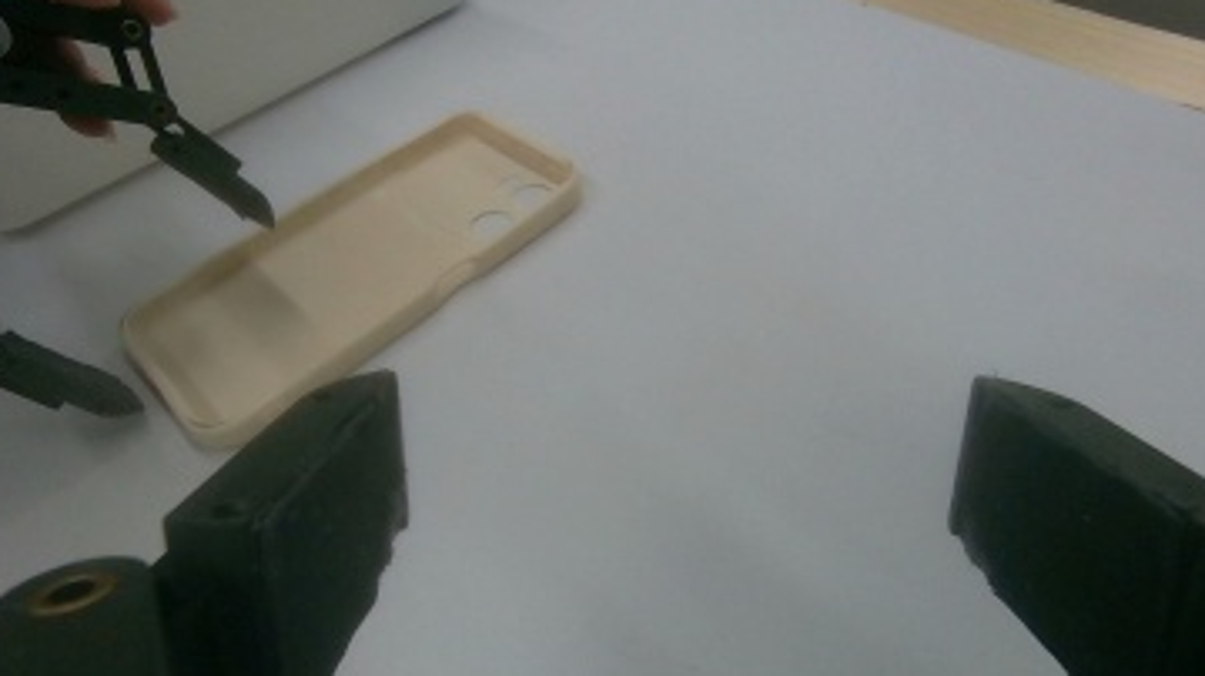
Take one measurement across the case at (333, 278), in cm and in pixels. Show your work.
True size ≈ 17.2 cm
Opposite edges: (157, 394), (541, 143)
Size in pixels = √((541 − 157)² + (394 − 143)²) = 459 px
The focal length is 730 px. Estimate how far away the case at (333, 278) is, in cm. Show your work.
Distance = focal length × true size ÷ size in pixels = 730 × 17.2 ÷ 459 = 27.4 cm
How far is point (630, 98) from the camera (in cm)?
33.2
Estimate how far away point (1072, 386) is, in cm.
21.6
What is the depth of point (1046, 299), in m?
0.24
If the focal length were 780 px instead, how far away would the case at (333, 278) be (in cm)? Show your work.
Distance = focal length × true size ÷ size in pixels = 780 × 17.2 ÷ 459 = 29.2 cm
